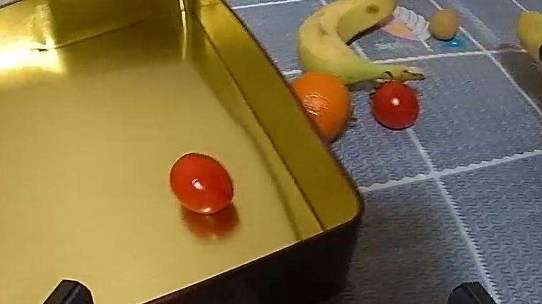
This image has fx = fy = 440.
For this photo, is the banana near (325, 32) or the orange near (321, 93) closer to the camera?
the orange

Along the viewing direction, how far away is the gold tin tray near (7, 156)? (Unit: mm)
~242 mm

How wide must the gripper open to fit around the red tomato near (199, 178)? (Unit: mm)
~32 mm

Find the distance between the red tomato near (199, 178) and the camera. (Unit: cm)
~19.8 cm

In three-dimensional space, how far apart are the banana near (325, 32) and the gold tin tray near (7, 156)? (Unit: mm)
~222 mm

